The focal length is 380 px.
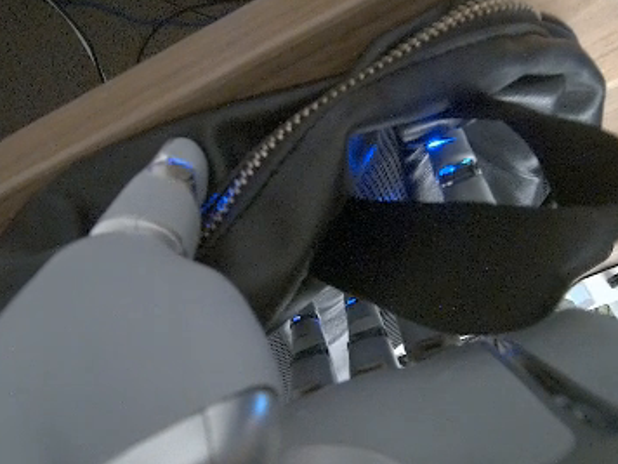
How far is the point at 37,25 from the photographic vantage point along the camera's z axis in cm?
105.6

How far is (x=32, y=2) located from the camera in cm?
102.3

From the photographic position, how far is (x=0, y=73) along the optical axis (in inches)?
43.53

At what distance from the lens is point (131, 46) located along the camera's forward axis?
3.801 ft
